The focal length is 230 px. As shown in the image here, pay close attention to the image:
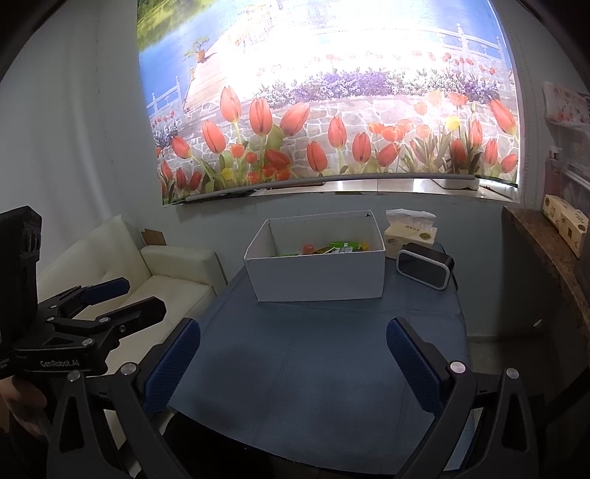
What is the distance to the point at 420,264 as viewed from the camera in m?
0.448

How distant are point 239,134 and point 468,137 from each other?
0.756 metres

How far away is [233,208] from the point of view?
90.7 centimetres

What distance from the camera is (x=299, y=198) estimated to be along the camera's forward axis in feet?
2.564

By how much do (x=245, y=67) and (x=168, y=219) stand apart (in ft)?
2.882

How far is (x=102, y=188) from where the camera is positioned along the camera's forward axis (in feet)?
3.310

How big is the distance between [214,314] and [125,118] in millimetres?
1182

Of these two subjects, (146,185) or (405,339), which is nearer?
(405,339)

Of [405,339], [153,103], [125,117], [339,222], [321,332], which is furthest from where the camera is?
[125,117]

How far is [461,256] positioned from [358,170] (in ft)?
1.568

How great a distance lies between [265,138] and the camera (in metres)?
0.669

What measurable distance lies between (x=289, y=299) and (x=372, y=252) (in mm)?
212

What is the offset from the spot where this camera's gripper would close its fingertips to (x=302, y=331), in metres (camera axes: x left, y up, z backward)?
(-0.020, -0.114, -0.294)

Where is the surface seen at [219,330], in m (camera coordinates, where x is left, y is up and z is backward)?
(0.155, -0.166, -0.457)

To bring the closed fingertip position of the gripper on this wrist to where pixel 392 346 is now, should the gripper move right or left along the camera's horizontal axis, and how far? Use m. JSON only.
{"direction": "right", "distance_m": 0.050}

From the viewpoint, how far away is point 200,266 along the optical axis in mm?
1041

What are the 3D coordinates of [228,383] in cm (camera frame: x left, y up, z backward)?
(11.1, -22.7, -34.4)

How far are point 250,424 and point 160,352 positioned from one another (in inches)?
11.66

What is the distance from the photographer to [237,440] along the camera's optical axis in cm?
25.0

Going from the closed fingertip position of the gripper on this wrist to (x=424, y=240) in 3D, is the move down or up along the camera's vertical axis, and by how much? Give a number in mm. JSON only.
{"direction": "up", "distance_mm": 69}

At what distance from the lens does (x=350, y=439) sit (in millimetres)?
229

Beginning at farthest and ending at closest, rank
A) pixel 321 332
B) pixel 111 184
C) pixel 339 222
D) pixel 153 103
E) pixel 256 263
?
pixel 111 184 → pixel 153 103 → pixel 339 222 → pixel 256 263 → pixel 321 332

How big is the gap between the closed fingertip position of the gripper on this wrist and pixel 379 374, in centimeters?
27.9

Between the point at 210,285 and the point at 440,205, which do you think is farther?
the point at 210,285

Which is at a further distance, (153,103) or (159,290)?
(159,290)

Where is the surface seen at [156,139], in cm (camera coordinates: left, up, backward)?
(59.9, 51.5, -78.8)

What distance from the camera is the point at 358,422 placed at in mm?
250
